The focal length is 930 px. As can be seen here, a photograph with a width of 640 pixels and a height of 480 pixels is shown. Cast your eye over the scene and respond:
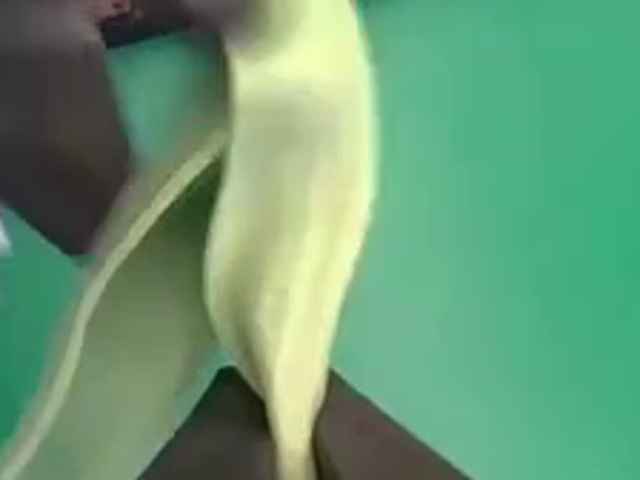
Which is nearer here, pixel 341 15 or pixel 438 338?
pixel 341 15

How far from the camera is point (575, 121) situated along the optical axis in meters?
0.540

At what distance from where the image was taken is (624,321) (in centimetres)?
47.2

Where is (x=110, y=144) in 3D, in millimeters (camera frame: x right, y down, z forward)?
(-29, -13, 126)

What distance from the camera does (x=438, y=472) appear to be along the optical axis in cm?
7.9

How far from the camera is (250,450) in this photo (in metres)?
0.081

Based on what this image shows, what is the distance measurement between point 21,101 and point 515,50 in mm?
480

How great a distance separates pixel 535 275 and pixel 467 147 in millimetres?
87

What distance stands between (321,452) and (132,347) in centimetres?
3.9

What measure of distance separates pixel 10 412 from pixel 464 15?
0.357 metres

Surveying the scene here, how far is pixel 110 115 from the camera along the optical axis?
133 mm

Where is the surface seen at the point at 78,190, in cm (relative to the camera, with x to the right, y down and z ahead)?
(-3.2, -0.7, 12.1)

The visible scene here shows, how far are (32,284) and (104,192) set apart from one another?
400mm

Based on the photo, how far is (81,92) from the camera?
5.31 inches

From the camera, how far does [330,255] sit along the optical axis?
0.098 metres

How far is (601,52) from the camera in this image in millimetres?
566

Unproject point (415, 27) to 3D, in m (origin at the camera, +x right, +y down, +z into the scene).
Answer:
(0.056, -0.130, 0.586)

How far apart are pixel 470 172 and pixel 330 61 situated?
43.1 cm

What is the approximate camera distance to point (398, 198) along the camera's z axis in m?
0.517
